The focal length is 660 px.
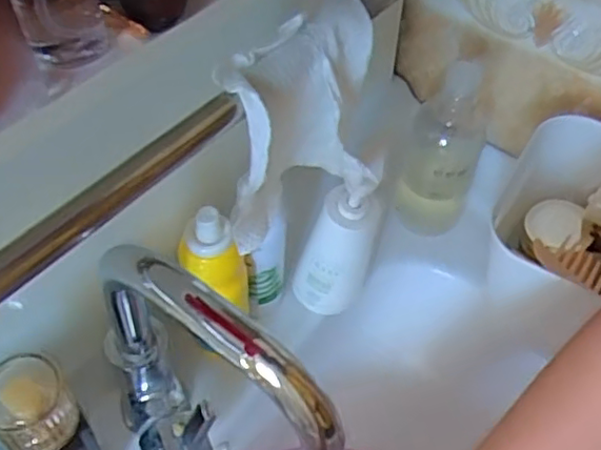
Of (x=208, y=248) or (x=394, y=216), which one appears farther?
(x=394, y=216)

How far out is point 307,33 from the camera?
0.386 m

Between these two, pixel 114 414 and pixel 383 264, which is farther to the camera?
pixel 383 264

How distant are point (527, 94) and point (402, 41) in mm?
142

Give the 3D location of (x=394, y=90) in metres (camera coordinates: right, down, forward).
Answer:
(0.102, -0.146, 0.709)

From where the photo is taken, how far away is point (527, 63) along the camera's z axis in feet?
2.008

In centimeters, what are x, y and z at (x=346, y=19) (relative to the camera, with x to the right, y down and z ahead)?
(2.8, -12.5, 39.8)

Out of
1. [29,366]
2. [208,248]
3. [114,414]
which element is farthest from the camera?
[114,414]

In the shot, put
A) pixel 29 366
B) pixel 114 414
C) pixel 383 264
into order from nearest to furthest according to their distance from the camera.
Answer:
pixel 29 366 < pixel 114 414 < pixel 383 264

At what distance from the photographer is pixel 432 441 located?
65.7 centimetres

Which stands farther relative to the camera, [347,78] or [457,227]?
[457,227]

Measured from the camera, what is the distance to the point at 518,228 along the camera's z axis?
24.44 inches

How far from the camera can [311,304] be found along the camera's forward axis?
58.5 cm

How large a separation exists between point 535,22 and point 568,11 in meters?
0.033

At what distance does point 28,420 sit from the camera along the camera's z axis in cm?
37.8

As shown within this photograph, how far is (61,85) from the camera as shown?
24.3cm

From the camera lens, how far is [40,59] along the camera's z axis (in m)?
0.249

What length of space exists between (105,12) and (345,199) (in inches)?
10.82

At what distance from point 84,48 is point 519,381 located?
543 millimetres

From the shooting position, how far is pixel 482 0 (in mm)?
596

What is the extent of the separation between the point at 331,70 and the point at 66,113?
0.609 ft

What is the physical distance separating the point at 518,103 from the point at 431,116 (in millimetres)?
117

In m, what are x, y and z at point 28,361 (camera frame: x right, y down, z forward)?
(-0.152, 0.076, 0.383)
